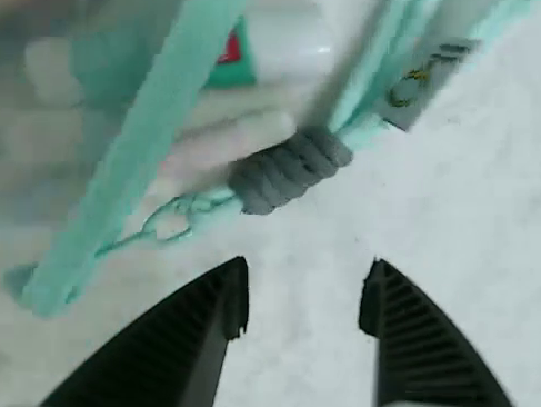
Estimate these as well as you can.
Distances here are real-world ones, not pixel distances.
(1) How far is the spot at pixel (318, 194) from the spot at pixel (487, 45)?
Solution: Roughly 81 mm in a straight line.
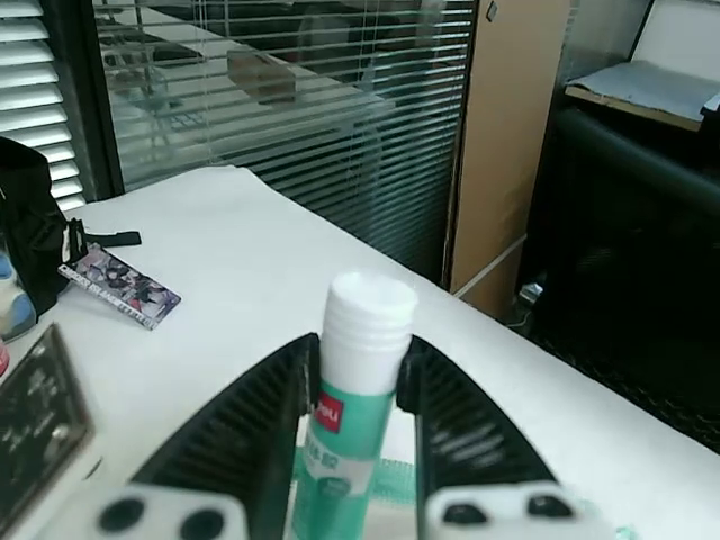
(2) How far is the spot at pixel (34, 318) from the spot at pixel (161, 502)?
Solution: Roughly 479 mm in a straight line.
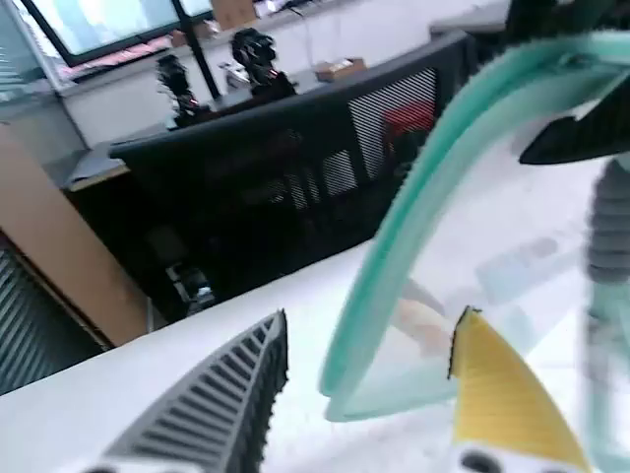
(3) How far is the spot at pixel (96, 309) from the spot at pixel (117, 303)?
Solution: Roughly 142 mm in a straight line.
